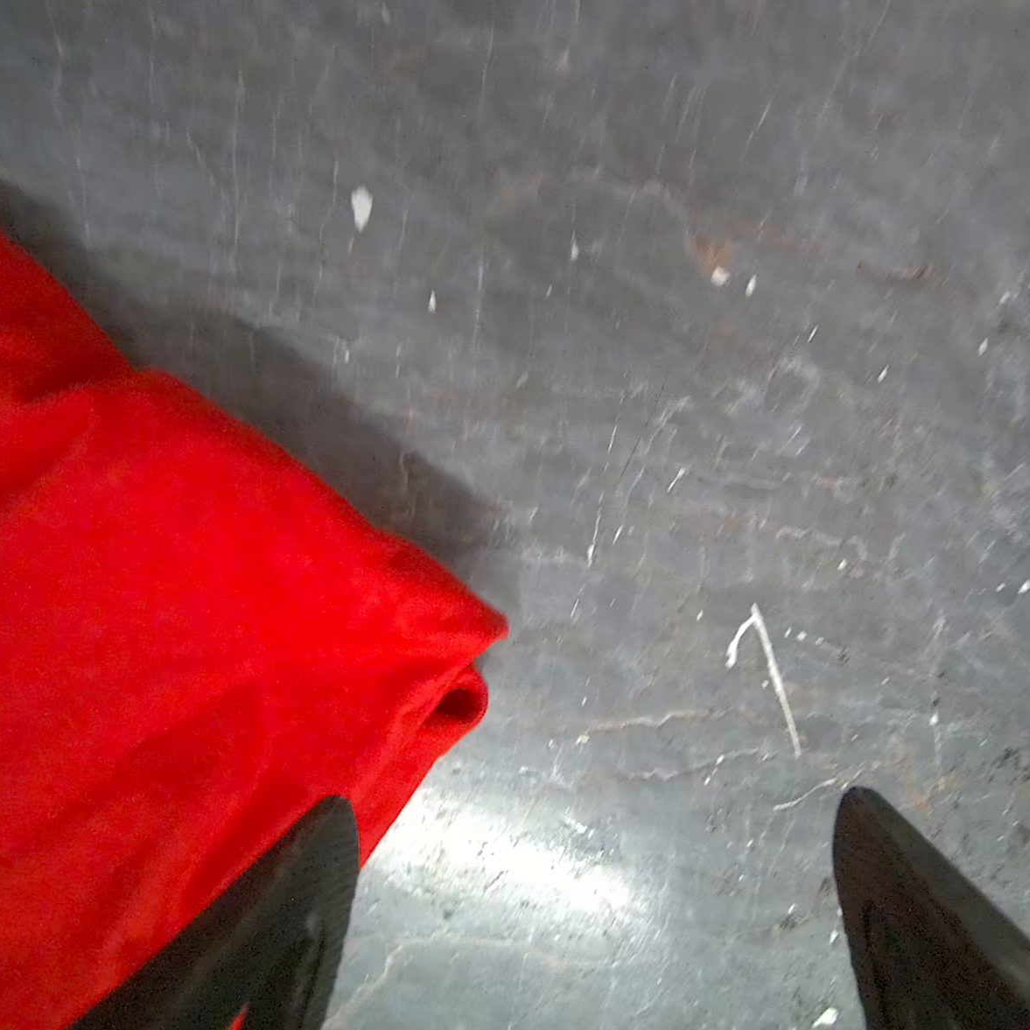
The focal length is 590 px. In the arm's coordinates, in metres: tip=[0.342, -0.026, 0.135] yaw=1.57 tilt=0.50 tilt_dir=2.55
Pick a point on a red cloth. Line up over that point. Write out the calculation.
Red cloth: at (100, 643)
Spot straight below the gripper: (489, 634)
Gap right in the picture ≈ -0.107 m
Gap up in the picture ≈ 0.012 m
Picture right, in the arm's axes = (cos(yaw), sin(yaw)) = (cos(1.57), sin(1.57)) = (0.001, 1.000)
Picture up, in the arm's axes = (-sin(yaw), cos(yaw)) = (-1.000, 0.001)
Move = gap right × picture right + gap up × picture up = -0.107 × (0.001, 1.000) + 0.012 × (-1.000, 0.001) = (-0.012, -0.107) m
Goal = tip + move = (0.342, -0.026) + (-0.012, -0.107) = (0.330, -0.133) m
Distance to move = √((-0.012)² + (-0.107)²) = 0.108 m
Already lined up (within 0.02 m)? 0.108 ≥ 0.02, so no
